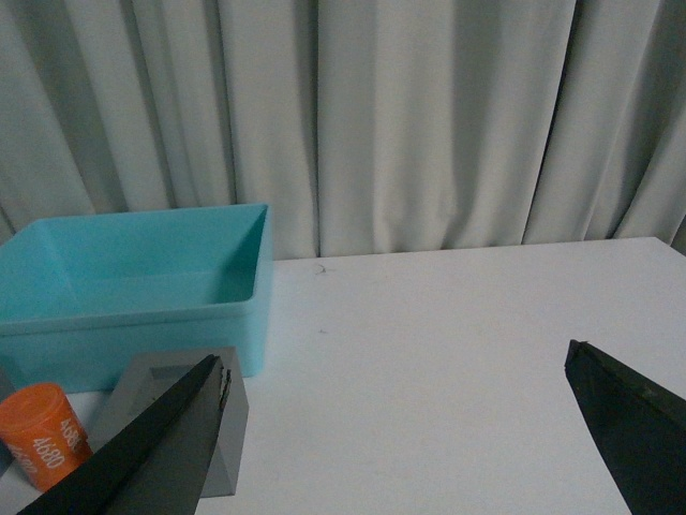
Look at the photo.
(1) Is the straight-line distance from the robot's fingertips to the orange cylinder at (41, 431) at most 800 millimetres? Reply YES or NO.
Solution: YES
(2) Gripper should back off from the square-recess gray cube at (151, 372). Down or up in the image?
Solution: up
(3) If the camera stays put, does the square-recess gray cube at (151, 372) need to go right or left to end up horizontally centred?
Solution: right
